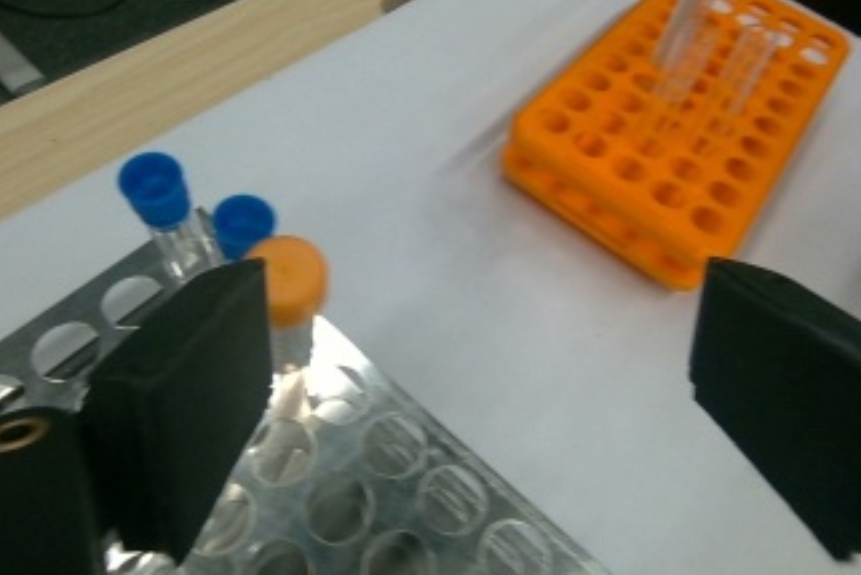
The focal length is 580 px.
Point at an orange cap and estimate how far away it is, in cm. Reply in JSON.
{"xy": [295, 263], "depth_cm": 13.7}
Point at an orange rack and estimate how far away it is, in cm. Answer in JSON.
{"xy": [656, 172], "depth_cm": 28.8}
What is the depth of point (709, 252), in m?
0.266
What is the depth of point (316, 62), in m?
0.368
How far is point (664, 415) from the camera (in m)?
0.272
